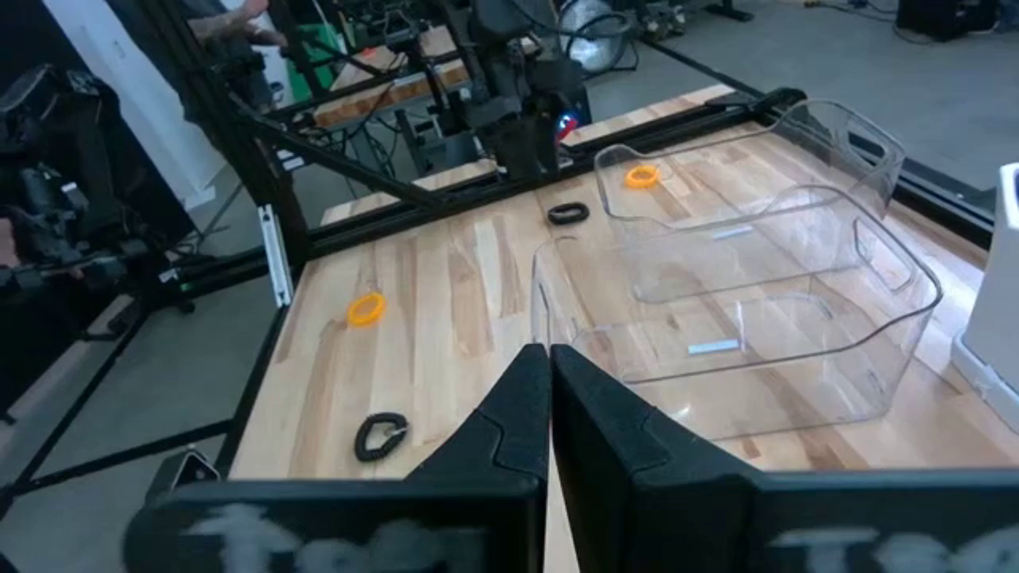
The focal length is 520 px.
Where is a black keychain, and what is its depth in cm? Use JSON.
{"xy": [366, 454], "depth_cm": 46.0}
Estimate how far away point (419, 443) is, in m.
0.458
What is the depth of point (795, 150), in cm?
66.3
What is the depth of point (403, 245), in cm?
75.8
